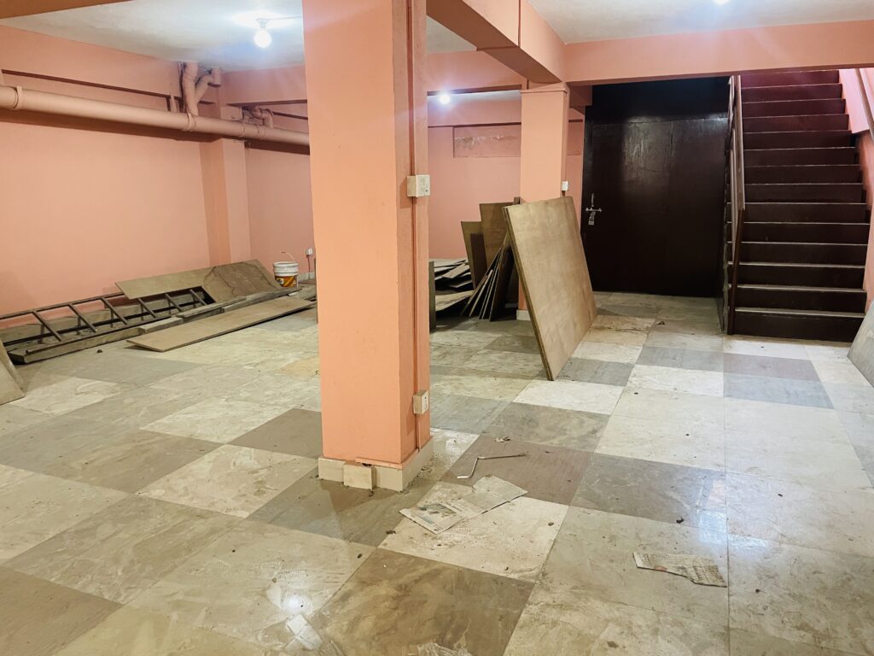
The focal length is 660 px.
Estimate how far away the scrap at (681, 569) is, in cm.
232.9
